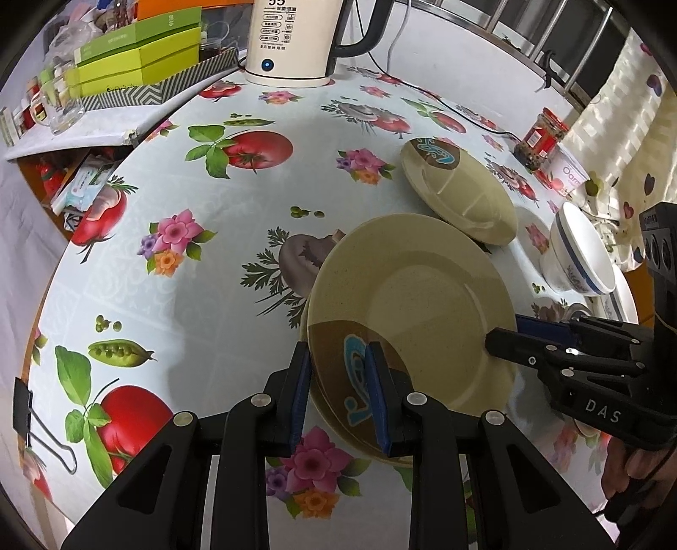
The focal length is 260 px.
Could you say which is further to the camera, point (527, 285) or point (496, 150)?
point (496, 150)

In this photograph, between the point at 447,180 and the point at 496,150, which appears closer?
the point at 447,180

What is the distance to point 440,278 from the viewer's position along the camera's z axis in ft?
0.538

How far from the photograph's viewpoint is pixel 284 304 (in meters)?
0.155

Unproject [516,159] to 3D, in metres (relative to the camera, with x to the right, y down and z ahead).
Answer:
(0.359, -0.249, 0.383)

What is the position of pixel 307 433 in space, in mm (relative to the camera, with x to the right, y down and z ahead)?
(-16, 81, 124)

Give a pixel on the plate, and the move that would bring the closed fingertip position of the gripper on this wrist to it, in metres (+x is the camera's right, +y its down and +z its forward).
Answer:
(423,305), offset (0.054, -0.022, 0.024)

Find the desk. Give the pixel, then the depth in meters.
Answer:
[211, 262], 0.156 meters

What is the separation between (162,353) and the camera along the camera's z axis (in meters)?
0.124

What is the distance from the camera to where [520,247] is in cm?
23.8

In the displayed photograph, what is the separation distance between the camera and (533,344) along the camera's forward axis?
11.5 centimetres

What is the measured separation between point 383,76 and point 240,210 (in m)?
0.477

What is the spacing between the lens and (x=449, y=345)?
15.0 cm

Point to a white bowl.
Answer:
(580, 253)

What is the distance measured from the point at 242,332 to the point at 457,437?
0.122 metres

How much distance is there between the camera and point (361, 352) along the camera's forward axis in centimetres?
12.6

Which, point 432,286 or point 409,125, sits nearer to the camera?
point 432,286

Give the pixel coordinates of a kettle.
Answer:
(295, 38)

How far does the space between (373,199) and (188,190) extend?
15.6 centimetres

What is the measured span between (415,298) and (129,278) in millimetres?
191

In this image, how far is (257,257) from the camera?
0.541ft
